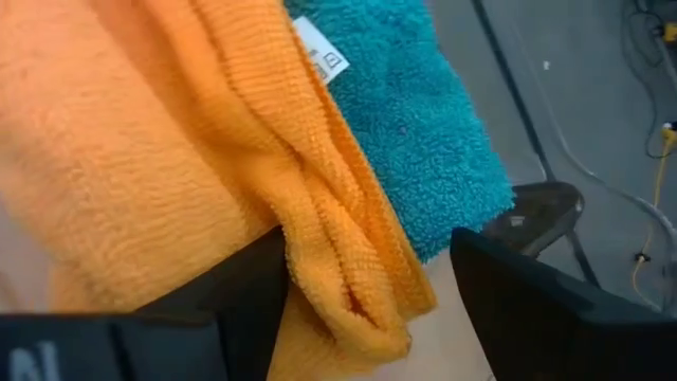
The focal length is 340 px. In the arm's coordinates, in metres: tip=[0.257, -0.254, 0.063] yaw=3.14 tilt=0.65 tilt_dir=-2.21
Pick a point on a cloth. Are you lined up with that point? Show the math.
Cloth: pixel (398, 91)
Going straight down, the gripper lands at: (372, 250)
Offset right in the picture ≈ 0.006 m
Offset up in the picture ≈ 0.051 m
Picture right, in the arm's axes = (cos(yaw), sin(yaw)) = (cos(3.14), sin(3.14)) = (-1.000, 0.002)
Picture up, in the arm's axes = (-sin(yaw), cos(yaw)) = (-0.002, -1.000)
Move = offset right * picture right + offset up * picture up = 0.006 * (-1.000, 0.002) + 0.051 * (-0.002, -1.000) = (-0.006, -0.051) m
Target = tip + move = (0.257, -0.254) + (-0.006, -0.051) = (0.251, -0.305) m
Length of the move = sqrt((-0.006)^2 + (-0.051)^2) = 0.051 m
Lined up (within 0.02 m)? 0.051 >= 0.02, so no
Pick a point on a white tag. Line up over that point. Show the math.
White tag: pixel (330, 62)
Going straight down, the gripper lands at: (372, 250)
Offset right in the picture ≈ -0.019 m
Offset up in the picture ≈ 0.055 m
Picture right, in the arm's axes = (cos(yaw), sin(yaw)) = (cos(3.14), sin(3.14)) = (-1.000, 0.002)
Picture up, in the arm's axes = (-sin(yaw), cos(yaw)) = (-0.002, -1.000)
Move = offset right * picture right + offset up * picture up = -0.019 * (-1.000, 0.002) + 0.055 * (-0.002, -1.000) = (0.019, -0.055) m
Target = tip + move = (0.257, -0.254) + (0.019, -0.055) = (0.276, -0.309) m
Length of the move = sqrt(0.019^2 + (-0.055)^2) = 0.058 m
Lined up before the move (within 0.02 m)? 0.058 >= 0.02, so no
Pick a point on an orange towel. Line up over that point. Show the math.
Orange towel: pixel (180, 146)
Going straight down, the gripper lands at: (372, 250)
Offset right in the picture ≈ -0.058 m
Offset up in the picture ≈ 0.026 m
Picture right, in the arm's axes = (cos(yaw), sin(yaw)) = (cos(3.14), sin(3.14)) = (-1.000, 0.002)
Picture up, in the arm's axes = (-sin(yaw), cos(yaw)) = (-0.002, -1.000)
Move = offset right * picture right + offset up * picture up = -0.058 * (-1.000, 0.002) + 0.026 * (-0.002, -1.000) = (0.058, -0.026) m
Target = tip + move = (0.257, -0.254) + (0.058, -0.026) = (0.315, -0.280) m
Length of the move = sqrt(0.058^2 + (-0.026)^2) = 0.064 m
Lined up before the move (within 0.02 m)? 0.064 >= 0.02, so no
